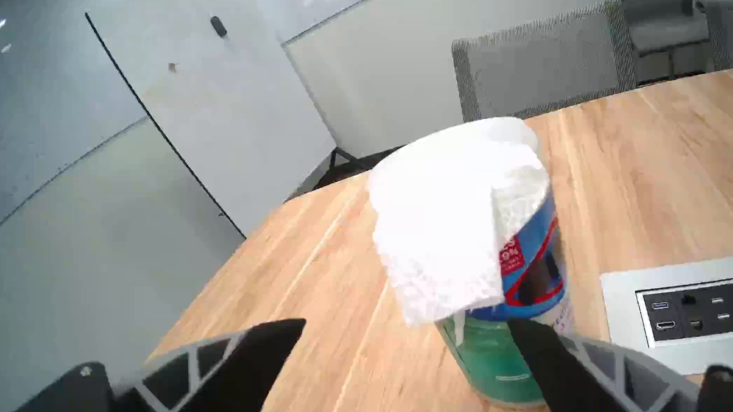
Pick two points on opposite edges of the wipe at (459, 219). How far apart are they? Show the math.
Real size ≈ 8.5 cm
Edges: (374, 243), (545, 196)
Apparent size = √((545 − 374)² + (243 − 196)²) = 177 px
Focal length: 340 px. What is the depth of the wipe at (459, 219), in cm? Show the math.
Distance from the camera = focal length × real size / apparent size = 340 × 8.5 / 177 = 16.3 cm
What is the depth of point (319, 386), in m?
0.381
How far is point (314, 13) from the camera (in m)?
2.254
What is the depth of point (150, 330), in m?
1.579
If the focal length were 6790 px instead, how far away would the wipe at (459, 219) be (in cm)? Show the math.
Distance from the camera = focal length × real size / apparent size = 6790 × 8.5 / 177 = 326.1 cm
